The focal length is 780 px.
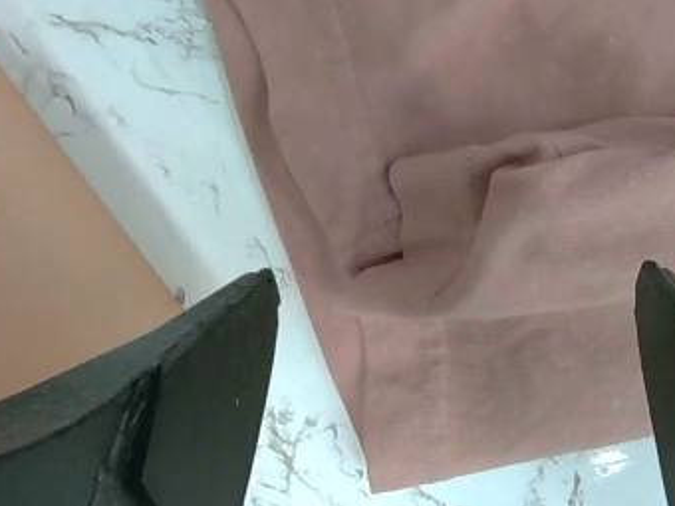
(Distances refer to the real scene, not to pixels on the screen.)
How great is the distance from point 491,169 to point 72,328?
0.372ft

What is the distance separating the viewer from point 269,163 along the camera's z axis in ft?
0.767

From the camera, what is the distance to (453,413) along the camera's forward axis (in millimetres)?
242

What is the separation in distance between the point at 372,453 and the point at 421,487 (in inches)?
0.93

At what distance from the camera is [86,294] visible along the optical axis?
0.217 meters

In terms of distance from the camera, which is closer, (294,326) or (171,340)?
(171,340)

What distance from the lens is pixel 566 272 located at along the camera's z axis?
0.658 ft

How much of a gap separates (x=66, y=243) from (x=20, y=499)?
16.0 centimetres

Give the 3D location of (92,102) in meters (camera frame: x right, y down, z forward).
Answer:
(-0.071, -0.045, 0.239)

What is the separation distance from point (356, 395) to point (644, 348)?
0.411 ft

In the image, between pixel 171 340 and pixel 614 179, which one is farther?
pixel 614 179

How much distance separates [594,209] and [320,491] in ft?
0.440

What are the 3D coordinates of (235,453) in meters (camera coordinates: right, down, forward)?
(-0.015, 0.031, 0.128)

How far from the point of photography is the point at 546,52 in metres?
0.208

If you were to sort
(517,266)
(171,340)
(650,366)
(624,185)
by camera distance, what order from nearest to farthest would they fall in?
(171,340) < (650,366) < (624,185) < (517,266)

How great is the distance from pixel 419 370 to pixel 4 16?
0.160 m

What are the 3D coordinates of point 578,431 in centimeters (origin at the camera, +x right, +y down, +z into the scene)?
(7.3, 5.4, 23.1)

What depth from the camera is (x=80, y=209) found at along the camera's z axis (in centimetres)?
23.5

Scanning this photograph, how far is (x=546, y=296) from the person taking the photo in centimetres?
20.8

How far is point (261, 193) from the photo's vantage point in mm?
237

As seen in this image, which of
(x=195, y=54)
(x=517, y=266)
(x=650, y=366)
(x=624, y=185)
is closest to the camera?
(x=650, y=366)

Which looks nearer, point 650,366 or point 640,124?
point 650,366

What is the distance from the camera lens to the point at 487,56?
0.695 ft
